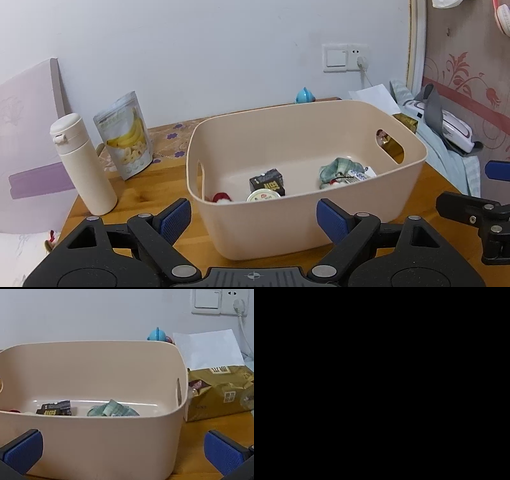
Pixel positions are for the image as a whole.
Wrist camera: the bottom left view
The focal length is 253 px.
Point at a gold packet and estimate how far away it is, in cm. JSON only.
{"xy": [222, 396], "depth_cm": 37.8}
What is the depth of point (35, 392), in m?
0.459
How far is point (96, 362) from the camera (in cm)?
42.5
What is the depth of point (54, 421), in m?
0.230
